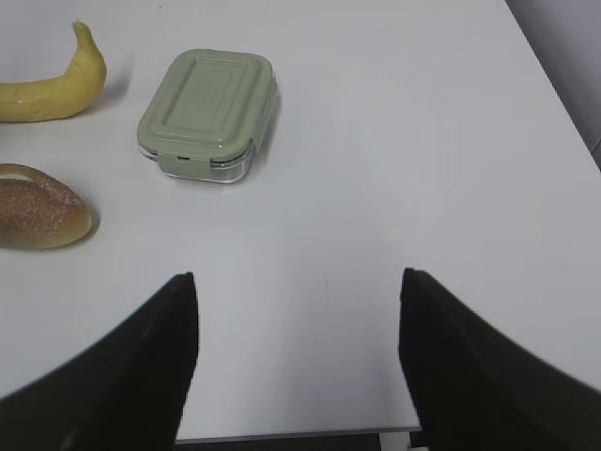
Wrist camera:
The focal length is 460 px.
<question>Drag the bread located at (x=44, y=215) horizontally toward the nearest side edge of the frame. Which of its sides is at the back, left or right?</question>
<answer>right</answer>
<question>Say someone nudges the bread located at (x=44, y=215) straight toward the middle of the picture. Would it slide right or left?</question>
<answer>right</answer>
